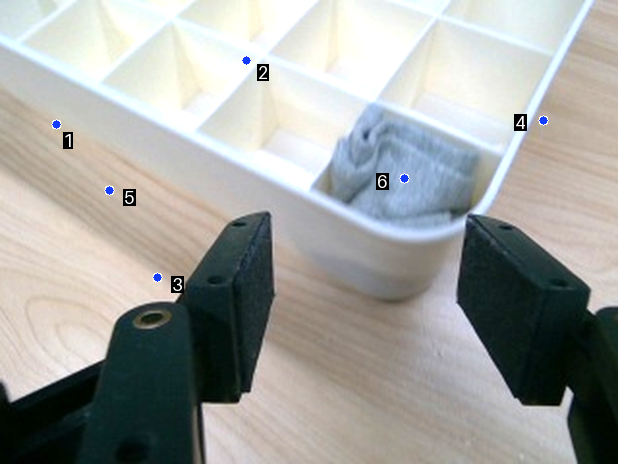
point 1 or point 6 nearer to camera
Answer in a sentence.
Point 6 is closer to the camera.
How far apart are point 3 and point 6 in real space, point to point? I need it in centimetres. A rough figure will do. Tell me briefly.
Estimated: 12 centimetres.
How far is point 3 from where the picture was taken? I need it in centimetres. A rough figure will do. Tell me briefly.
Roughly 20 centimetres from the viewpoint.
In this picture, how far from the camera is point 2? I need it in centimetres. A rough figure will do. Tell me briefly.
Depth: 20 centimetres.
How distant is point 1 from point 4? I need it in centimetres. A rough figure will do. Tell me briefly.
About 28 centimetres.
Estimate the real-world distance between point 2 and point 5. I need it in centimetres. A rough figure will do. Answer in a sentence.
That's roughly 10 centimetres.
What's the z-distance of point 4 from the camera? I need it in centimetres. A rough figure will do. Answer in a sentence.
It's roughly 22 centimetres from the lens.
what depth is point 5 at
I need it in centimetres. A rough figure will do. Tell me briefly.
23 centimetres from the camera.
